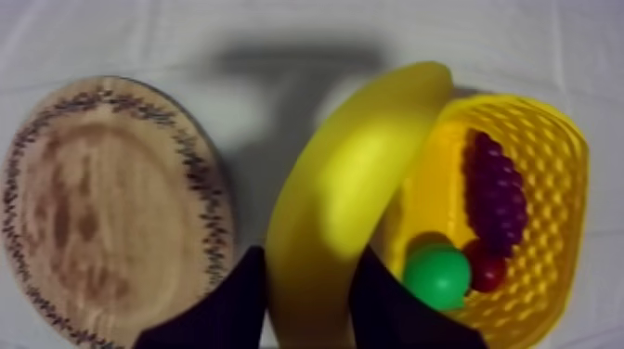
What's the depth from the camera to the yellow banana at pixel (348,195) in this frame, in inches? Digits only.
3.8
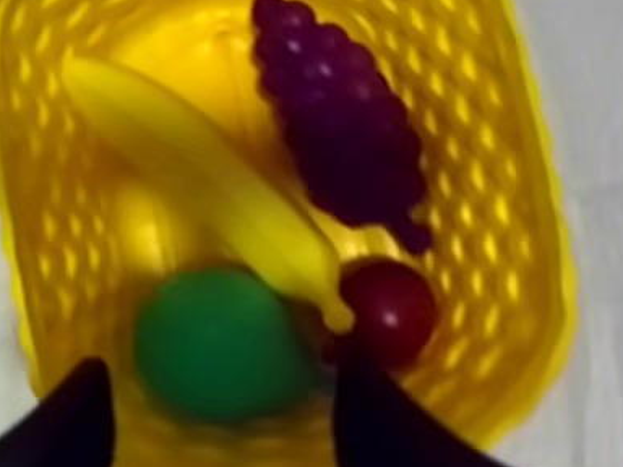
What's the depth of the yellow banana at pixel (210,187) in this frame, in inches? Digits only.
9.7
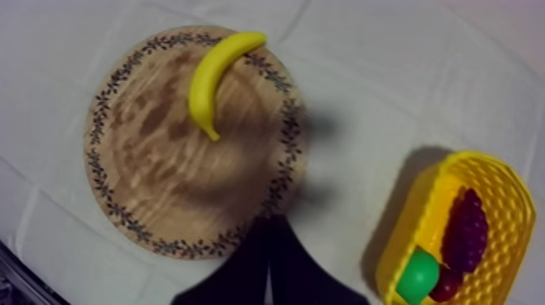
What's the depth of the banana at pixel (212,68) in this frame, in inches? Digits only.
14.4
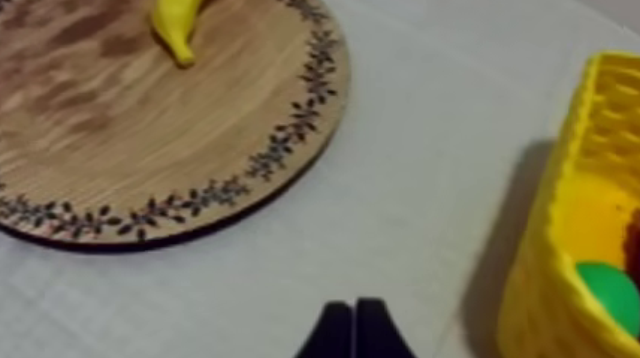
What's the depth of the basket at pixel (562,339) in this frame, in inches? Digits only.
9.1
